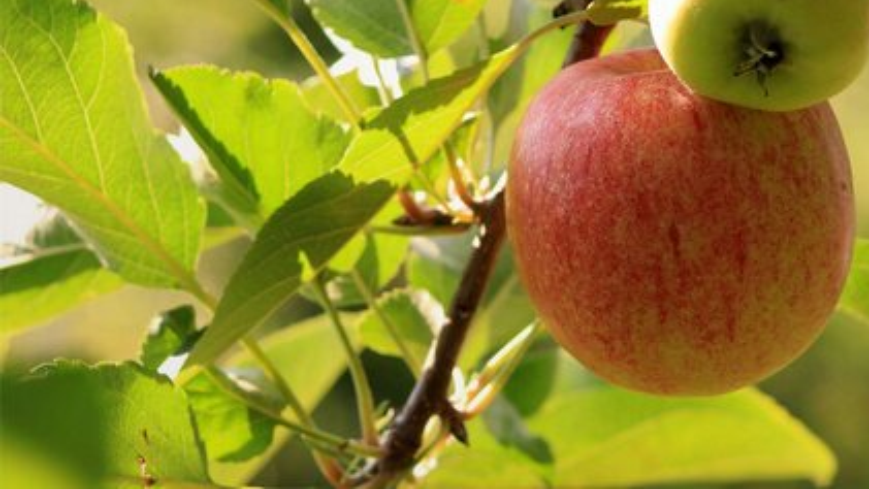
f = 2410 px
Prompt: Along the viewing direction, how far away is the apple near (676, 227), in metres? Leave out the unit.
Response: 0.445

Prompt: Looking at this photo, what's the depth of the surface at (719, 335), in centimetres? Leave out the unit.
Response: 45.2

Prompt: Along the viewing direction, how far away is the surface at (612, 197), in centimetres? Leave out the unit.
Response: 45.0

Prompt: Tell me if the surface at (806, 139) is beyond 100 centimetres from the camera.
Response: No

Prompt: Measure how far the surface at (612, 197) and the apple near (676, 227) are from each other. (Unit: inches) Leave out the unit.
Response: 0.5

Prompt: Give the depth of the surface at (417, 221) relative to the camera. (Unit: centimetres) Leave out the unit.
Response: 52.8

